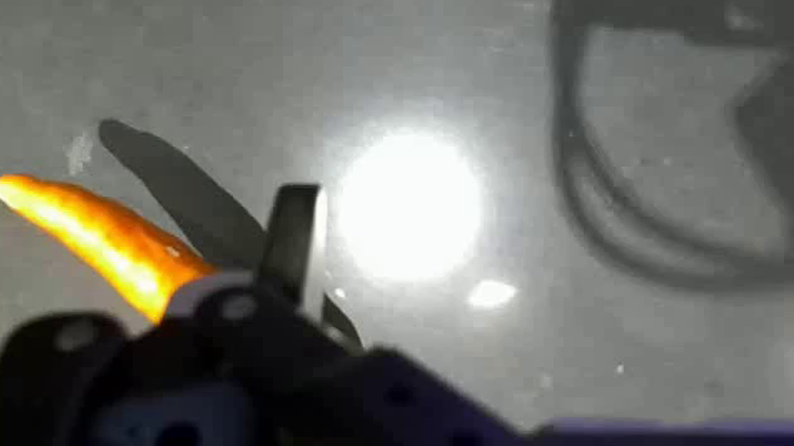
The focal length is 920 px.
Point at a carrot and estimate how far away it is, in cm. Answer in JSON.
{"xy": [133, 253], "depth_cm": 31.7}
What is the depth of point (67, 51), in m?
0.367
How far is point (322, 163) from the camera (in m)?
0.350
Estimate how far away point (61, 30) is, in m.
0.366
